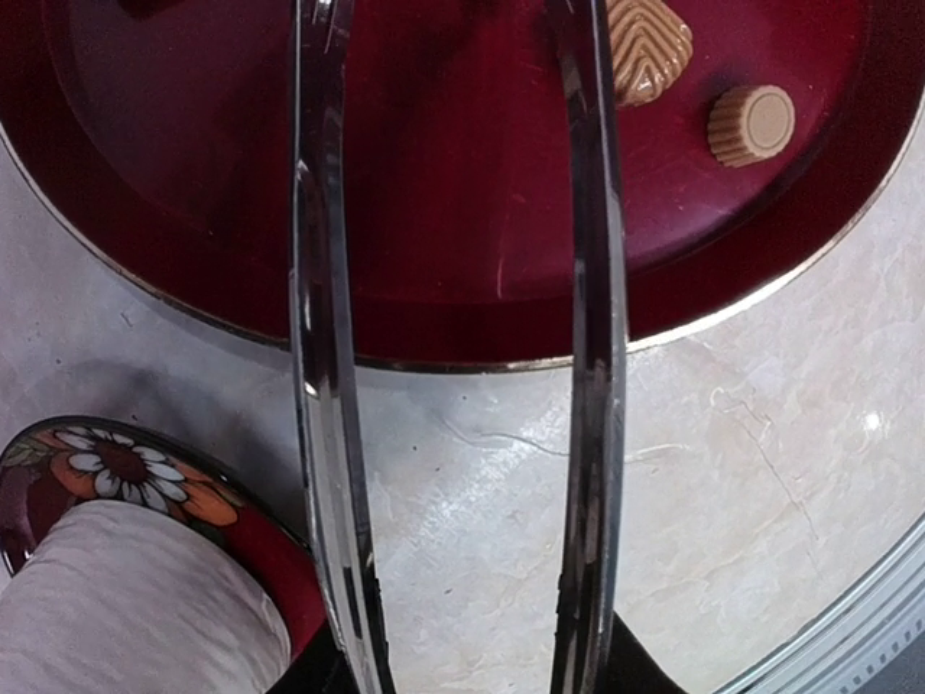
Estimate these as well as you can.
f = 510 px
Vertical misalignment, gripper frame, to the red tray at (142,107): how much and which way in inches? Just the number. Positive means up.
3.9

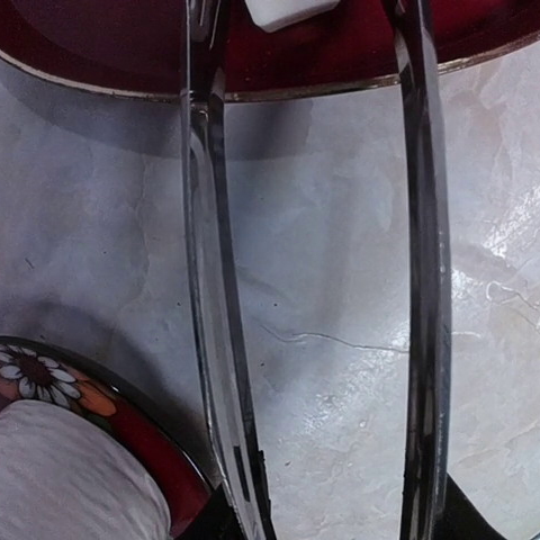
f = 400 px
Vertical misalignment, gripper frame, to the dark red oval plate at (118,47): how much and which way in inches? Just the number. Count up as positive.
4.3

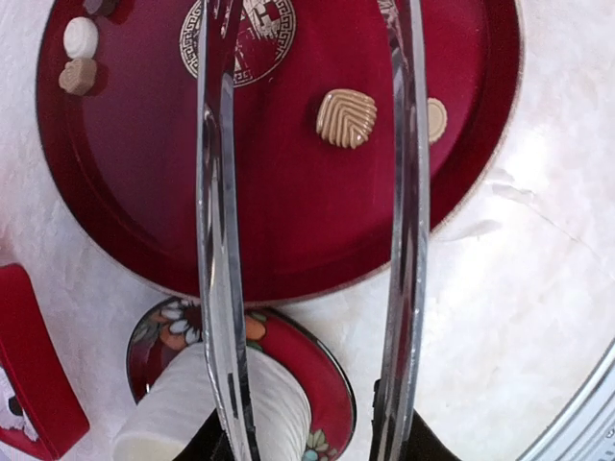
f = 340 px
Vertical misalignment, gripper frame, to the white chocolate at (80,34): how much and which way in inches? Just the number. Use signs: + is up.
5.3

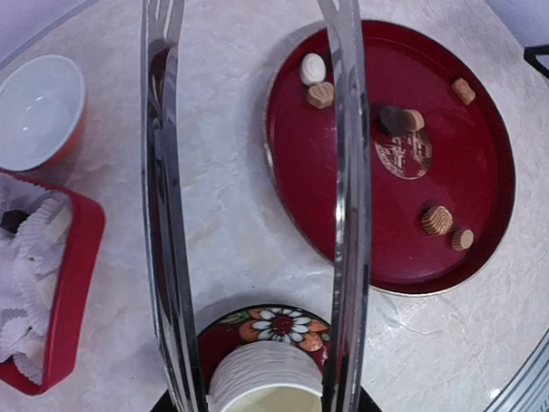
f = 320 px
Vertical misalignment, gripper frame, to the white chocolate at (314,72): how much and which way in inches? Just the number. Count up as positive.
3.5

